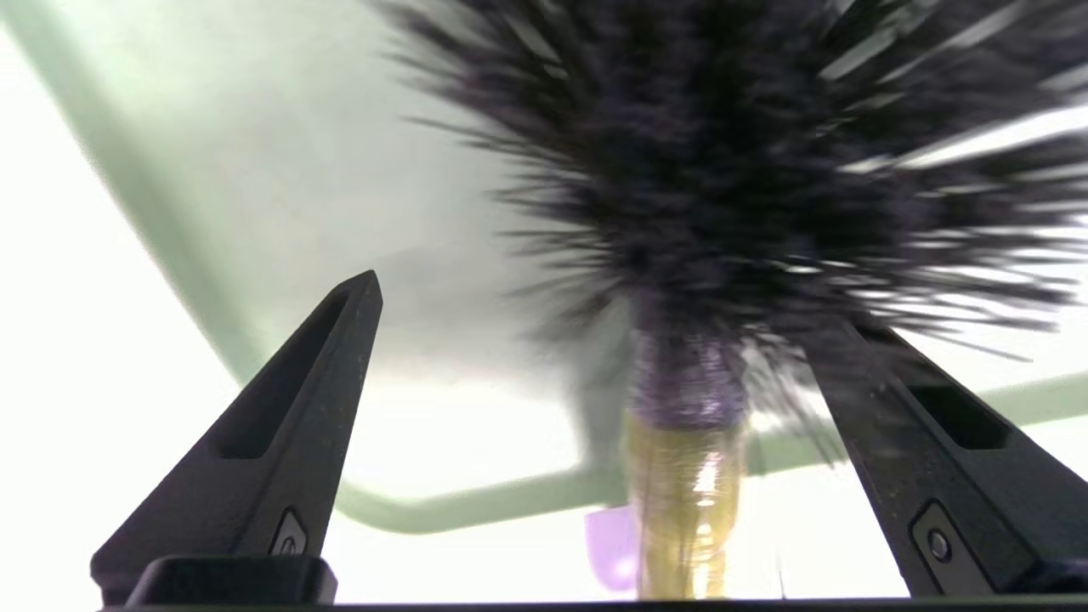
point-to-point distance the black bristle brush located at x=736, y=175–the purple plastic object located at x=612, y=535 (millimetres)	127
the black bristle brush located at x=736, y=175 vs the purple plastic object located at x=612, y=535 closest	black bristle brush
